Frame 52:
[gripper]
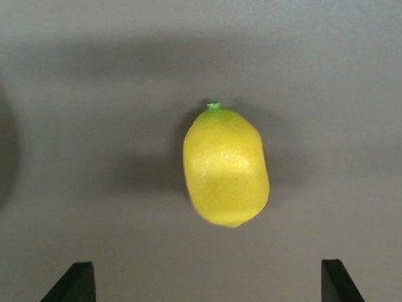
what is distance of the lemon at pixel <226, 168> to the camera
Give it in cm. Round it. 26 centimetres
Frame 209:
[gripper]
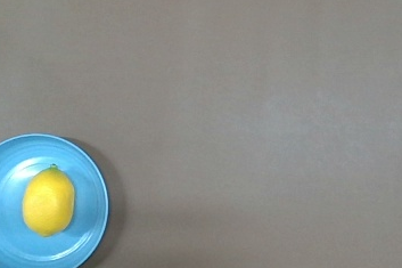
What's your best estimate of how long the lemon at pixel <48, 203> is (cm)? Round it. 9 centimetres
